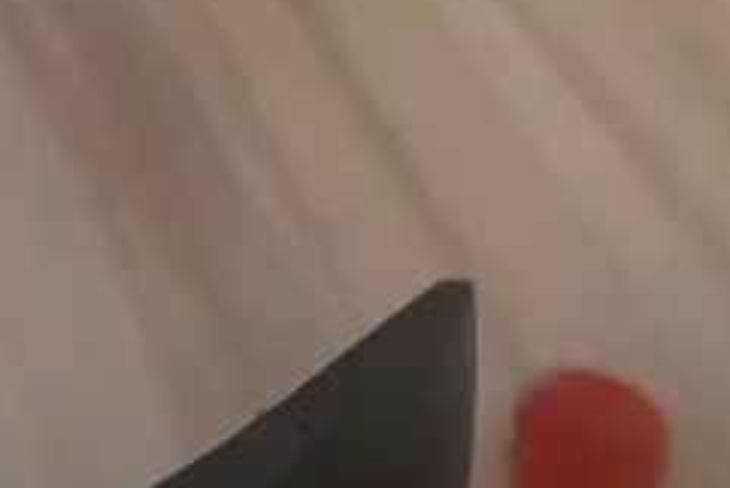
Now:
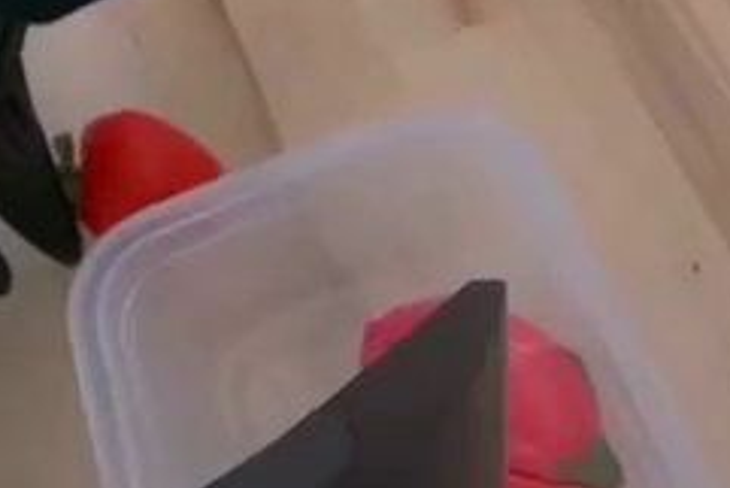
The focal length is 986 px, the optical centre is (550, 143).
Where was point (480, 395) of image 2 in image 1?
on the gripper
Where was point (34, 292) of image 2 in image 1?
out of view
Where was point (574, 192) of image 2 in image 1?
out of view
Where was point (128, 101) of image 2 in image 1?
out of view
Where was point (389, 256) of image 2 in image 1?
out of view
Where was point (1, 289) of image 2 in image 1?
out of view
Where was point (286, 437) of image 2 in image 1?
on the gripper
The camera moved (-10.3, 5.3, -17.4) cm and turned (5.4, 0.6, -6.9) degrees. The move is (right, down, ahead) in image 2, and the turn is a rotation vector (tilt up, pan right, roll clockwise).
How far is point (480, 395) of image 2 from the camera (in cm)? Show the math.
Same point in image 1: it moves with the camera, so can't triangulate
Estimated depth ≈ 8.1 cm
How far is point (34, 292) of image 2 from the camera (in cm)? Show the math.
Same point in image 1: out of view, so can't triangulate
Estimated depth ≈ 29.3 cm
